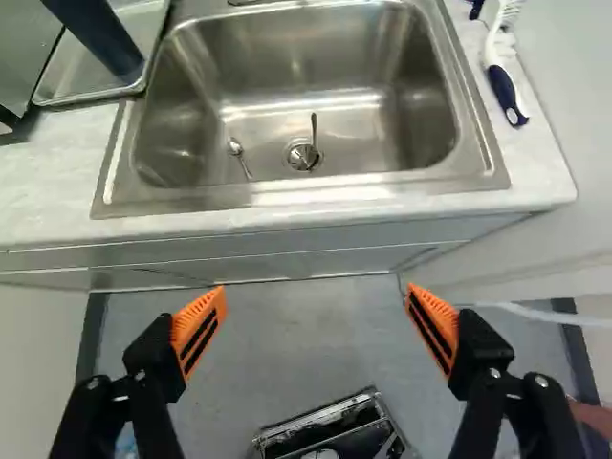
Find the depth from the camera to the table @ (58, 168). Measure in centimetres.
About 37.7cm.

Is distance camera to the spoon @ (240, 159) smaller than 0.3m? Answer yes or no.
No.

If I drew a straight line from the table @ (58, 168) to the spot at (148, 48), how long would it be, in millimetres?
About 277mm.

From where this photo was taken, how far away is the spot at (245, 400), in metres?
About 1.037m.

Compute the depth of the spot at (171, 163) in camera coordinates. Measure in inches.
About 17.6in.

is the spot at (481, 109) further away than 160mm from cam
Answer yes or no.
Yes.

